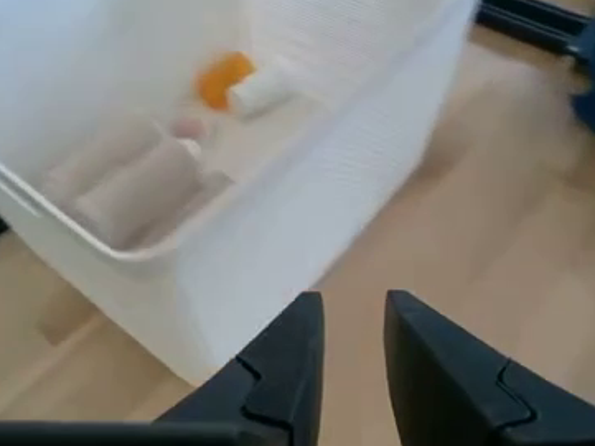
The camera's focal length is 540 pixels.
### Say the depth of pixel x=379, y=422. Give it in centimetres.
40.1 cm.

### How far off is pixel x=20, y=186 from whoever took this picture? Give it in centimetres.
26.1 cm.

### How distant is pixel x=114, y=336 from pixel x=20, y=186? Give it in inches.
8.5 in.

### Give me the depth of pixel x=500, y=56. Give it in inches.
26.9 in.

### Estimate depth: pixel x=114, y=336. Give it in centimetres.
44.5 cm.

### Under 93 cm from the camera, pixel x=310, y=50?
Yep.

